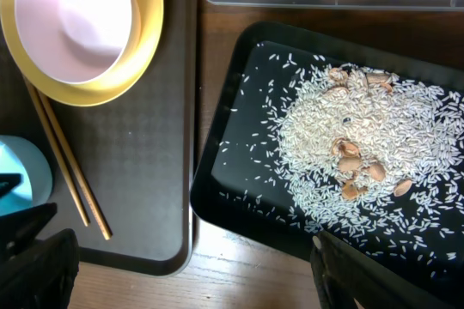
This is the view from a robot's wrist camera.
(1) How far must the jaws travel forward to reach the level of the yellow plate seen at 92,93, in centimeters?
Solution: 23.0 centimeters.
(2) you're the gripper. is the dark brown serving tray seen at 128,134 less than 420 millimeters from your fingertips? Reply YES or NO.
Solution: YES.
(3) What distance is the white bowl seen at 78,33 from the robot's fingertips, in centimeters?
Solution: 28.3 centimeters.
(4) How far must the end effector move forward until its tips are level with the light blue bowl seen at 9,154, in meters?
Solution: 0.201 meters.
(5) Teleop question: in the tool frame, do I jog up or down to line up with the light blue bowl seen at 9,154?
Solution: Down.
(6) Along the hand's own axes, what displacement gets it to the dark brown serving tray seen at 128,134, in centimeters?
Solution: Left: 7.2 centimeters, down: 3.9 centimeters and forward: 22.1 centimeters.
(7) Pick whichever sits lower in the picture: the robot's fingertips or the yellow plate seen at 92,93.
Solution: The robot's fingertips.
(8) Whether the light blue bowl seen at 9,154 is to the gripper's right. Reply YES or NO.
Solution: NO.
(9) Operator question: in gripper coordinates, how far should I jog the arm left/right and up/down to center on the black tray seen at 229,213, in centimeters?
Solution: Right: 4.0 centimeters and down: 11.2 centimeters.
